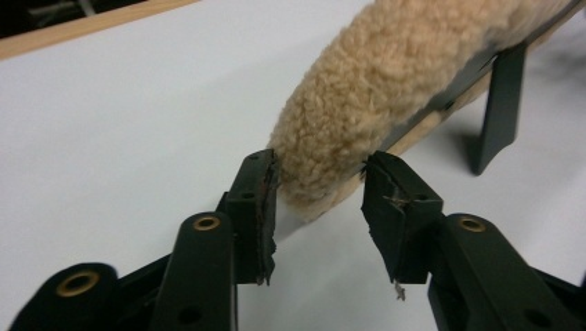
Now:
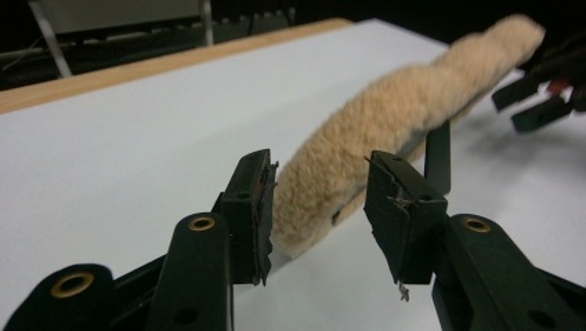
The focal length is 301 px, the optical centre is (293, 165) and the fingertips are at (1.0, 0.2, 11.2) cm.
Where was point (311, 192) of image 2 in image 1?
[323, 134]
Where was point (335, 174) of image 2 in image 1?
[356, 108]
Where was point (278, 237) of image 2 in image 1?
[283, 200]
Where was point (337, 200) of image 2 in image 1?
[361, 146]
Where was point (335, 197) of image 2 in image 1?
[357, 142]
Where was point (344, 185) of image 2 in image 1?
[372, 124]
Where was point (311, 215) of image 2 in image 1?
[324, 169]
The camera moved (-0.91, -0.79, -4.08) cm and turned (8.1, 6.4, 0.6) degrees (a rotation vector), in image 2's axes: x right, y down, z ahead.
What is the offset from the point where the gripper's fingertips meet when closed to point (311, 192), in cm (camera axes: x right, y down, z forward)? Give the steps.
Same point in image 1: (323, 134)
Lens distortion: small
Corrected for the turn = (323, 134) rotated by (-8.1, -6.4, -0.6) degrees = (289, 177)
Disparity in x = 289 − 311 = -22 px
Pixels from centre = 289 − 293 = -4 px
Depth = (focal length × move right − pixels from centre × move ahead) / disparity = (301 × (-0.91) − (-4) × (-4.08)) / (-22) = (-273.91 − 16.32) / (-22) = -290.23 / (-22) = 13.2 cm
Right of the camera = (x − centre x) × depth / focal length = (311 − 293) × 13.2 / 301 = 0.8 cm
Down from the camera = (y − centre y) × depth / focal length = (192 − 165) × 13.2 / 301 = 1.2 cm
Offset = (right, down, depth) − fingertips = (0.8, 1.2, 13.2) − (1.0, 0.2, 11.2) = (-0.2, 1.0, 2.0) cm
Would closing now pinch that exact spot? no
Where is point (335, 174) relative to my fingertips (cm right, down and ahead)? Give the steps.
Same point in image 1: (356, 108)
Lens distortion: small
Corrected for the turn = (356, 108) rotated by (-8.1, -6.4, -0.6) degrees = (320, 151)
Disparity in y = 151 − 174 = -23 px
Pixels from centre = 151 − 165 = -14 px
Depth = (focal length × move down − pixels from centre × move ahead) / disparity = (301 × (-0.79) − (-14) × (-4.08)) / (-23) = (-237.79 − 57.12) / (-23) = -294.91 / (-23) = 12.8 cm
Right of the camera = (x − centre x) × depth / focal length = (335 − 293) × 12.8 / 301 = 1.8 cm
Down from the camera = (y − centre y) × depth / focal length = (174 − 165) × 12.8 / 301 = 0.4 cm
Offset = (right, down, depth) − fingertips = (1.8, 0.4, 12.8) − (1.0, 0.2, 11.2) = (0.8, 0.2, 1.6) cm
Would closing now pinch that exact spot? no
